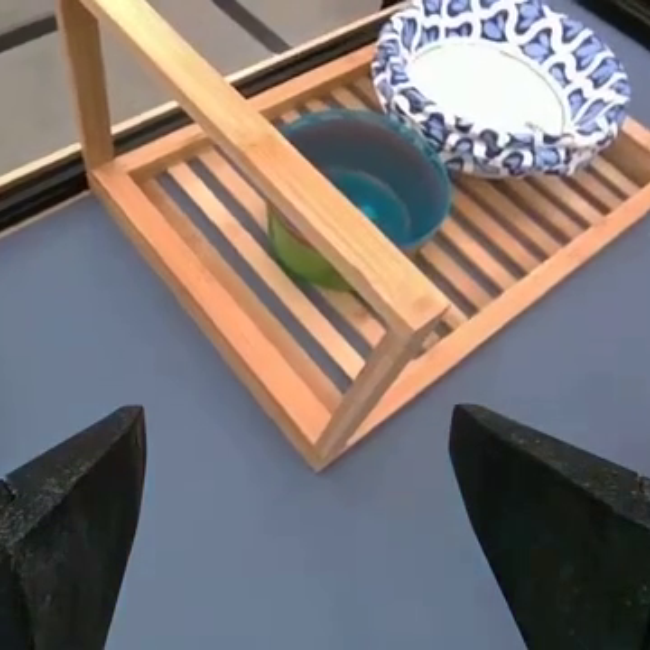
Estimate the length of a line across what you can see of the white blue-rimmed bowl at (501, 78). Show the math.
Physical span ≈ 19.2 cm
Opposite edges: (376, 88), (629, 88)
Span in the image = 629 − 376 = 253 px
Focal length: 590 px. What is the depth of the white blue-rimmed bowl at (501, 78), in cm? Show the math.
Depth = focal length × physical span ÷ span in the image = 590 × 19.2 ÷ 253 = 44.8 cm
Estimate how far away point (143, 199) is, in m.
0.394
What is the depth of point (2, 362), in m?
0.350
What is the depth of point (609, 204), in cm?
48.2
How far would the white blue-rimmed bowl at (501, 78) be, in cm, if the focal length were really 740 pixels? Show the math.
Depth = focal length × physical span ÷ span in the image = 740 × 19.2 ÷ 253 = 56.2 cm
